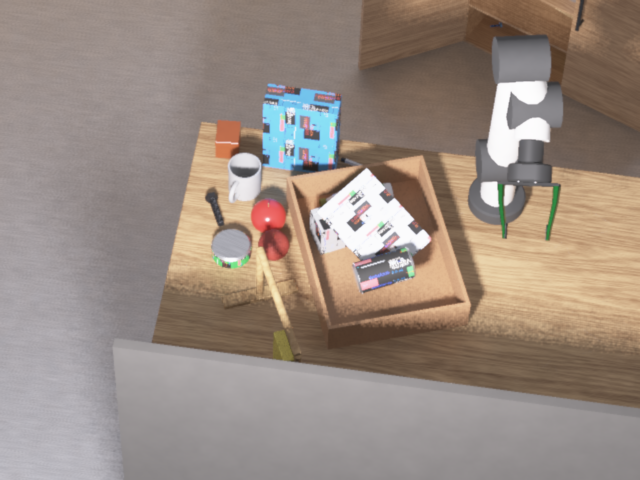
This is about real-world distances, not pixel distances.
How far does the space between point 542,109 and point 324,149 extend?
1.861ft

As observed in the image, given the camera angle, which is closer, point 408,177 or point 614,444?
point 614,444

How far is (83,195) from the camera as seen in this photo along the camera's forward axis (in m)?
5.887

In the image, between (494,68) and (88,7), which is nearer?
(494,68)

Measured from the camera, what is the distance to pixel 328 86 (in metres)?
6.132

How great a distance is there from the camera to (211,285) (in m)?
4.695

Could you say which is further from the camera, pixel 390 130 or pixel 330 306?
pixel 390 130

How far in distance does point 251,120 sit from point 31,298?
81.2 cm

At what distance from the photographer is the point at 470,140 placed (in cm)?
603.2

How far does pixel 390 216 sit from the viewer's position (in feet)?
15.339

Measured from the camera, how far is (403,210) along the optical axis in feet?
15.340

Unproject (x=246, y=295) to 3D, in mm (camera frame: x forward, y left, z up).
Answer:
(4667, 154, -116)

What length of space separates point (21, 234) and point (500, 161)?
5.349 feet

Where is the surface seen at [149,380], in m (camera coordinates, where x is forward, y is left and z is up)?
(4.222, 0.322, -0.266)

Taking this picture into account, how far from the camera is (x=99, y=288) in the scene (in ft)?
18.740

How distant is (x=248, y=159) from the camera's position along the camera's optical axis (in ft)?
15.816

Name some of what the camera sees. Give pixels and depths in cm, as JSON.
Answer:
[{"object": "book", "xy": [372, 219], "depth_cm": 467.8}]

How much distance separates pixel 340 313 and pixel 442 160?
1.548 feet
